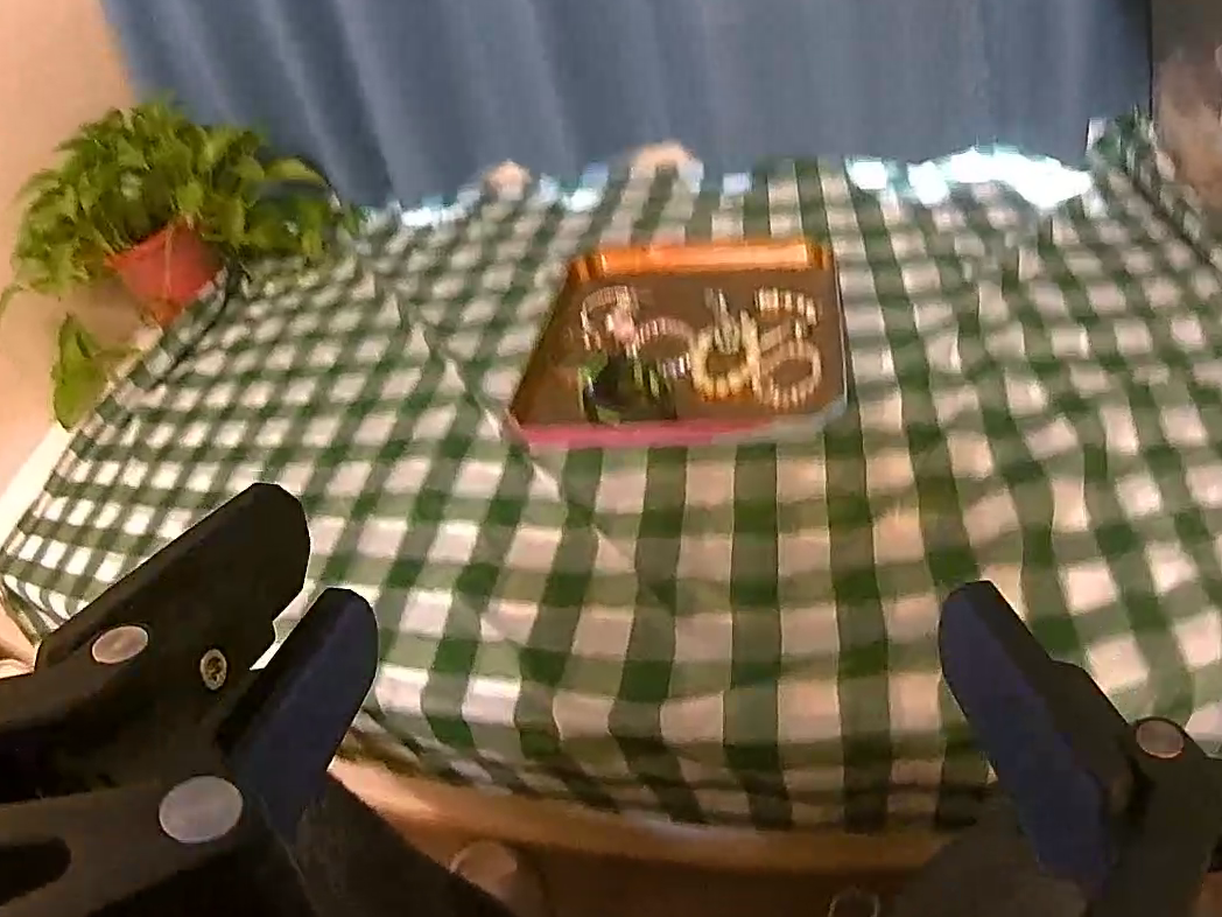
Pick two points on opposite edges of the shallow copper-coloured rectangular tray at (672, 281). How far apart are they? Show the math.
Physical size ≈ 26.0 cm
Edges: (534, 349), (845, 337)
Size in the image = sqrt((845 - 534)^2 + (349 - 337)^2) = 311 px
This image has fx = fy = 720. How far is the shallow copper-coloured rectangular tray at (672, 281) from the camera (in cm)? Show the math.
Distance from the camera = focal length * physical size / size in the image = 720 * 26.0 / 311 = 60.2 cm
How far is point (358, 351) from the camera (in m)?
0.673
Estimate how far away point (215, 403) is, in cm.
65.1
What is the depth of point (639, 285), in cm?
67.2
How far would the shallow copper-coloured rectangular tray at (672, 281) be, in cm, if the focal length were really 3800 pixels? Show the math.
Distance from the camera = focal length * physical size / size in the image = 3800 * 26.0 / 311 = 317.7 cm
